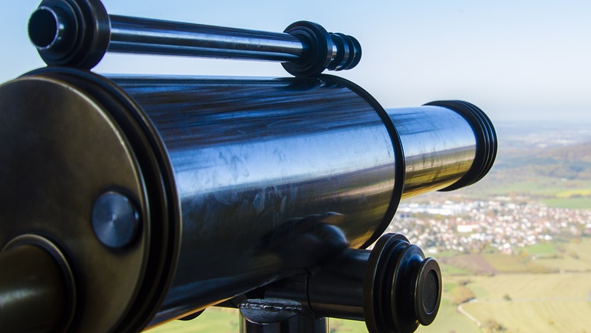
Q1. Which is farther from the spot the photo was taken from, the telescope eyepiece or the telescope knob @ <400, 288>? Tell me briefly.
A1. The telescope knob sits farther back.

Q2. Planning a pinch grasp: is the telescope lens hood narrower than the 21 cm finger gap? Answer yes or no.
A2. yes

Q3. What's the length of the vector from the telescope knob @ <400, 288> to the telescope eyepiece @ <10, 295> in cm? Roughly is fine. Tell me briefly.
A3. 33 cm

